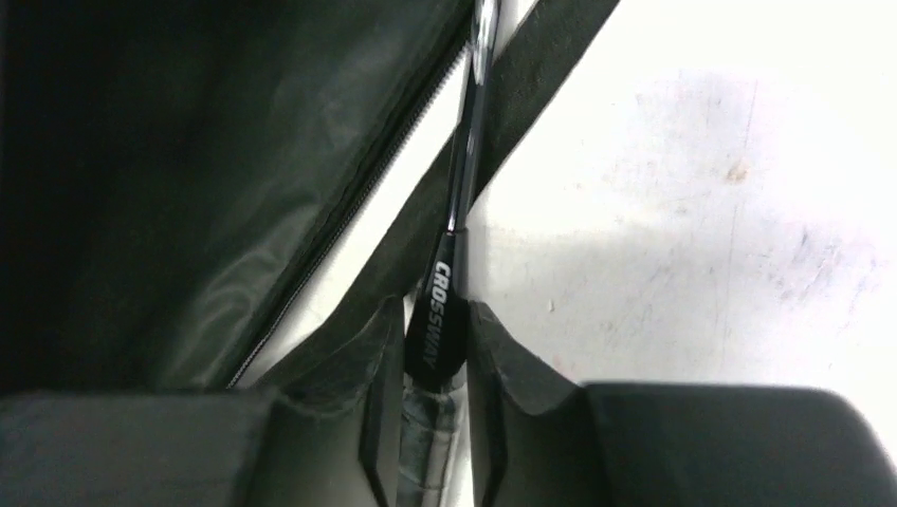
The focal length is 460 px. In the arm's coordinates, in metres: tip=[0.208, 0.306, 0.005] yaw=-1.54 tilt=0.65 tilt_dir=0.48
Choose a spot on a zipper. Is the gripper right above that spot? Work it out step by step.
Zipper: at (453, 55)
Spot straight below the gripper: (435, 308)
Offset right in the picture ≈ 0.004 m
Offset up in the picture ≈ 0.077 m
Picture right, in the arm's axes = (cos(yaw), sin(yaw)) = (cos(-1.54), sin(-1.54)) = (0.031, -1.000)
Picture up, in the arm's axes = (-sin(yaw), cos(yaw)) = (1.000, 0.031)
Move = offset right × picture right + offset up × picture up = 0.004 × (0.031, -1.000) + 0.077 × (1.000, 0.031) = (0.077, -0.002) m
New position = tip + move = (0.208, 0.306) + (0.077, -0.002) = (0.285, 0.304) m
Distance to move = √(0.077² + (-0.002)²) = 0.077 m
Lined up (within 0.02 m)? 0.077 ≥ 0.02, so no
